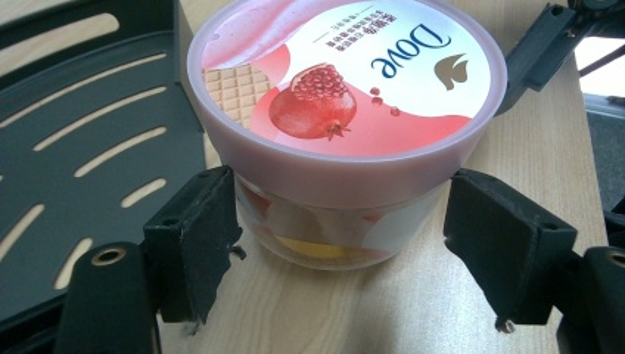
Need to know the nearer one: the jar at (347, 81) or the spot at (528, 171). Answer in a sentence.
In the comparison between the jar at (347, 81) and the spot at (528, 171), the closer to the camera is the jar at (347, 81).
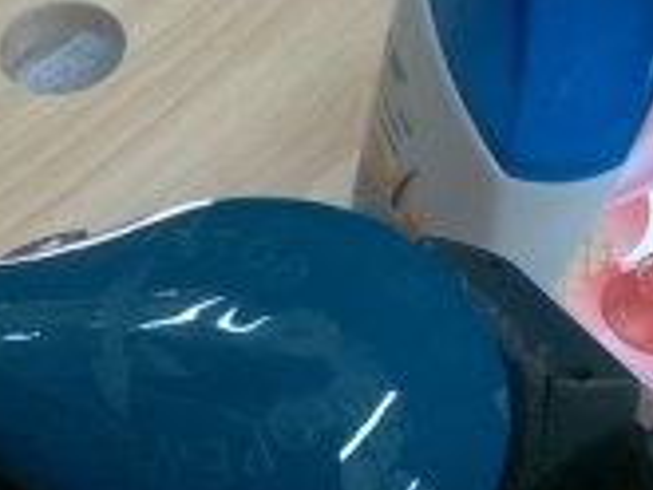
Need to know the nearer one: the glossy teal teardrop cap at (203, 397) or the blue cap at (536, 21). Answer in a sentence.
In the comparison between the glossy teal teardrop cap at (203, 397) and the blue cap at (536, 21), the closer to the camera is the glossy teal teardrop cap.
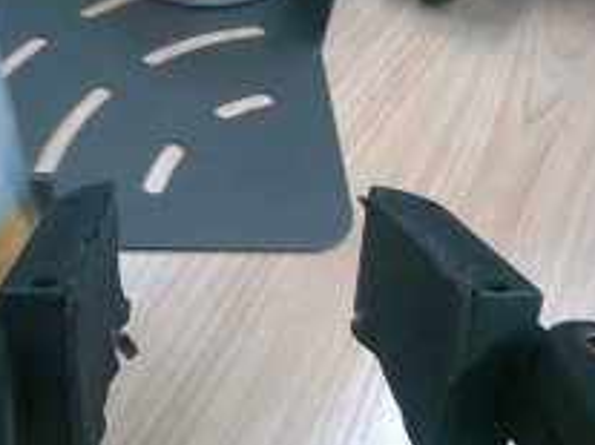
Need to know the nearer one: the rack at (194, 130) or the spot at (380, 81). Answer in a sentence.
In the comparison between the rack at (194, 130) and the spot at (380, 81), the closer to the camera is the rack at (194, 130).
